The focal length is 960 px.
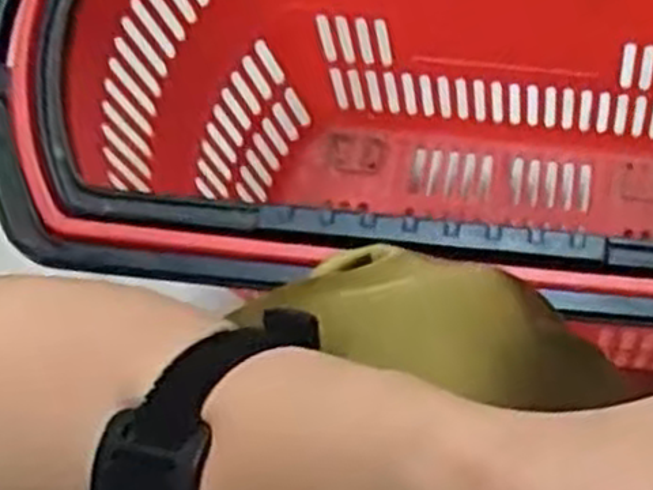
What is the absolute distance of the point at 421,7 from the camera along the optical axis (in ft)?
2.341

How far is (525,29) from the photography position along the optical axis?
701mm

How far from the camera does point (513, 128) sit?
0.804 metres

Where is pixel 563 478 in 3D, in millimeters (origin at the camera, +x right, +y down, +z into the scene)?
(45, 44, 178)

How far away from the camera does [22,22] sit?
1.797ft

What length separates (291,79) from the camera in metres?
0.800

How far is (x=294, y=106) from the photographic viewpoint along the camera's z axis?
820mm

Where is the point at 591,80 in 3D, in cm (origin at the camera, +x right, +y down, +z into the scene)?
(20.8, -12.9, 72.8)

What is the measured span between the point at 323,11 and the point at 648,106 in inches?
10.46

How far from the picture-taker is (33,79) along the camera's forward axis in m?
0.548

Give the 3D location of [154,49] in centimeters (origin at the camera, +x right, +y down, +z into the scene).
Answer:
(-10.6, -12.7, 65.4)

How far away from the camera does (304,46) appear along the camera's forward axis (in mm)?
774

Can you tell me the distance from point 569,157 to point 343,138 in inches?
7.78

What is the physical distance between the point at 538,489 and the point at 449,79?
2.052 feet

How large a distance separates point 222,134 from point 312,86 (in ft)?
0.344

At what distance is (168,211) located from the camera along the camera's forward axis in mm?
495

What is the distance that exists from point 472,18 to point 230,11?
6.85 inches
